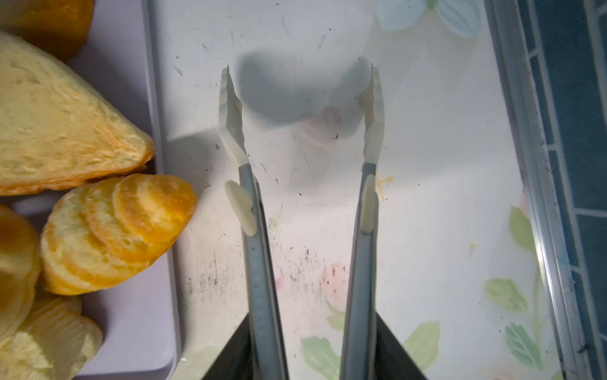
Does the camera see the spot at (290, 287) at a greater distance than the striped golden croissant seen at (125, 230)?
yes
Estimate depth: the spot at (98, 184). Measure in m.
approximately 0.143 m
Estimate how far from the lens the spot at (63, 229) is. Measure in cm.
approximately 12.7 cm
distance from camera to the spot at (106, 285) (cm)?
approximately 14.3 cm
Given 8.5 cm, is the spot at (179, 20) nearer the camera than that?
no
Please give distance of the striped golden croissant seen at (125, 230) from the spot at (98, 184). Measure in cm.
approximately 3.9 cm
